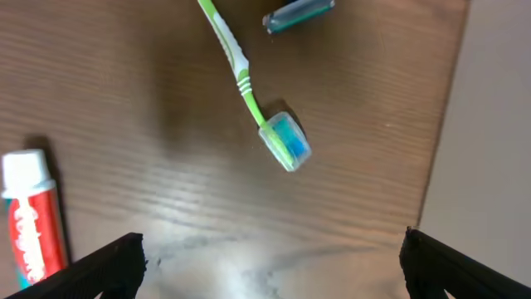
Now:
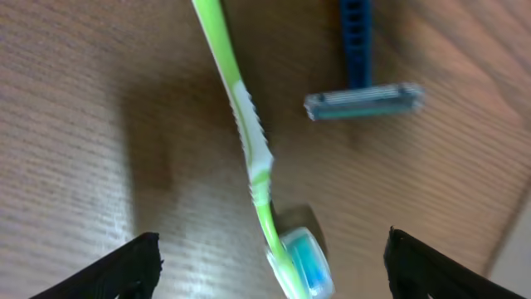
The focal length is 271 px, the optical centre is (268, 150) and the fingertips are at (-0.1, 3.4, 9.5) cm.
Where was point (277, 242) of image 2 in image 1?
[264, 123]
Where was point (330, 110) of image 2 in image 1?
[280, 22]
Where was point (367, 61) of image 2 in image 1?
out of view
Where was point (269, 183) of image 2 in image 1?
[249, 80]
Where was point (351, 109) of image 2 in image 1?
[290, 17]
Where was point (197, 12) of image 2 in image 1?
out of view
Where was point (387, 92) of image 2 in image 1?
out of view
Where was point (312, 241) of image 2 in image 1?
[290, 121]
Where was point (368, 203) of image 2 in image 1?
[326, 92]
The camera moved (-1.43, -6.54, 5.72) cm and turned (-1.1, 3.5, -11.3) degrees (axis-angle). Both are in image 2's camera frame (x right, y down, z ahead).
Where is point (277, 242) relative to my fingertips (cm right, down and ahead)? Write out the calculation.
Same point in image 1: (264, 123)
Lens distortion: small
With the camera's turn undone = (264, 123) rotated by (1.1, -3.5, 11.3) degrees = (253, 116)
Shift in y = 116 - 242 = -126 px
Pixels from centre = 116 - 150 = -34 px
Depth = (focal length · move down - pixels from centre · move ahead) / shift = (271 · (-6.54) - (-34) · 5.72) / (-126) = (-1772.34 - (-194.48)) / (-126) = -1577.86 / (-126) = 12.5 cm
Right of the camera = (x - centre x) · depth / focal length = (277 - 268) · 12.5 / 271 = 0.4 cm
Down from the camera = (y - centre y) · depth / focal length = (242 - 150) · 12.5 / 271 = 4.2 cm
Offset = (right, down, depth) - fingertips = (0.4, 4.2, 12.5) - (-0.1, 3.4, 9.5) = (0.5, 0.8, 3.0) cm
If I closed now, would that point be between the fingertips? no
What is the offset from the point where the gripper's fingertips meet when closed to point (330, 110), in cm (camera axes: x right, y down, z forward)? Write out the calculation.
Same point in image 1: (280, 22)
Lens distortion: small
With the camera's turn undone = (280, 22) rotated by (1.1, -3.5, 11.3) degrees = (289, 19)
Shift in y = 19 - 110 = -91 px
Pixels from centre = 19 - 150 = -131 px
Depth = (focal length · move down - pixels from centre · move ahead) / shift = (271 · (-6.54) - (-131) · 5.72) / (-91) = (-1772.34 - (-749.32)) / (-91) = -1023.02 / (-91) = 11.2 cm
Right of the camera = (x - centre x) · depth / focal length = (330 - 268) · 11.2 / 271 = 2.6 cm
Down from the camera = (y - centre y) · depth / focal length = (110 - 150) · 11.2 / 271 = -1.7 cm
Offset = (right, down, depth) - fingertips = (2.6, -1.7, 11.2) - (-0.1, 3.4, 9.5) = (2.7, -5.1, 1.7) cm
If I closed now, would that point be between the fingertips? no
